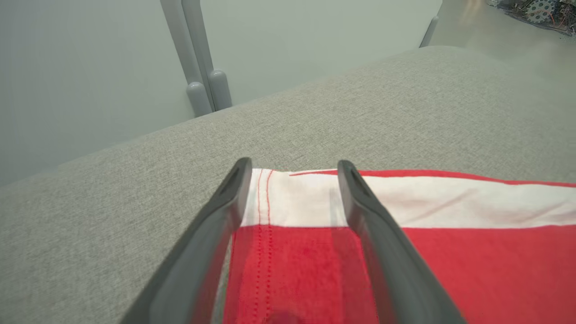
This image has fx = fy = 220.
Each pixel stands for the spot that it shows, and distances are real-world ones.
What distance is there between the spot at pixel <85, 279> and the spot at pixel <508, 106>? About 38.7 centimeters.
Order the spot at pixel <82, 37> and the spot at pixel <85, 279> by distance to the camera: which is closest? The spot at pixel <85, 279>.
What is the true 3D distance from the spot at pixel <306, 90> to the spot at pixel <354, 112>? About 6.4 centimeters.
